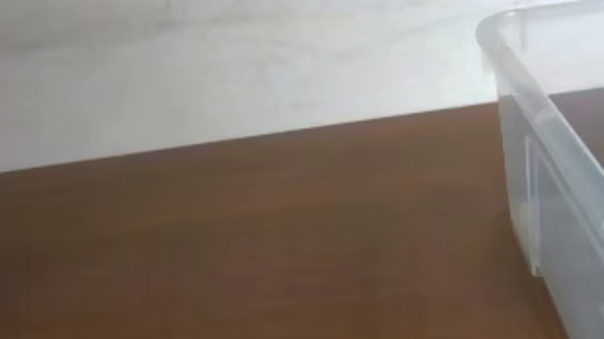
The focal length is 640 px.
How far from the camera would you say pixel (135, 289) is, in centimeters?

Maybe 43.8 cm.

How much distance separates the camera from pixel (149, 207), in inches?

Roughly 21.3 in from the viewpoint.

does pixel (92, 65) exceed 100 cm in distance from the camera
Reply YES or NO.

NO

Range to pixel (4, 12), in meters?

It's about 0.599 m away.

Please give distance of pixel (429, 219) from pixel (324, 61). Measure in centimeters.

Looks like 21.9 cm.

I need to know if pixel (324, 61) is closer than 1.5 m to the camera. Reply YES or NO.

YES

